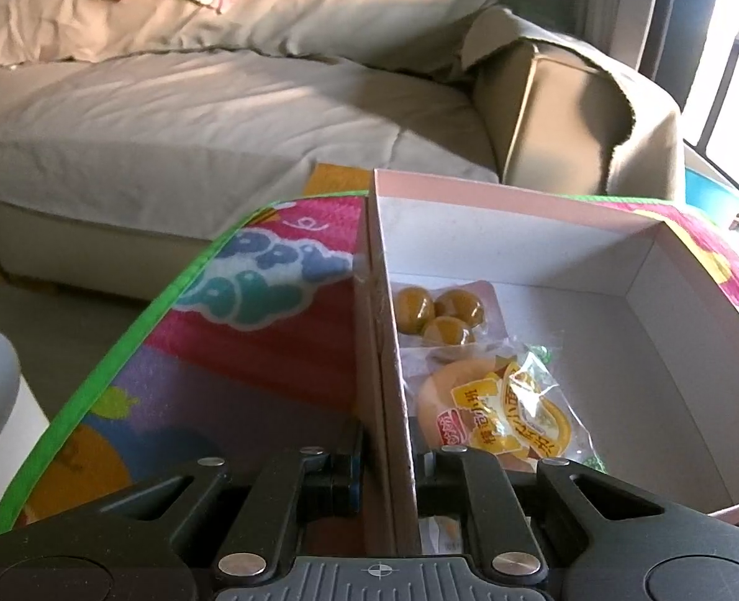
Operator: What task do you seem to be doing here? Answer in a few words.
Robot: Packing or unpacking a snack box
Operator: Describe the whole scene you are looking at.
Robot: Your gripper is at the wall of a pale pink box with a white interior, which holds a few packaged items on its left side. The box rests on a colourful cartoon-patterned cloth or mat with a green edge. Behind it is a beige sofa, with bright light coming from a window on the right.
Operator: What's the straight distance from the spot at (495,411) over to pixel (566,69)?
Robot: 571 millimetres
Operator: What's the camera depth reading for the spot at (495,411)?
Robot: 158 millimetres
Operator: How far from the camera would you say pixel (274,60) is?
Robot: 980 millimetres
Operator: Compare the depth of the small round snacks at (443,311) and pixel (225,73). Which is farther?
Robot: Pixel (225,73)
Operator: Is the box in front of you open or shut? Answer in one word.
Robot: Open
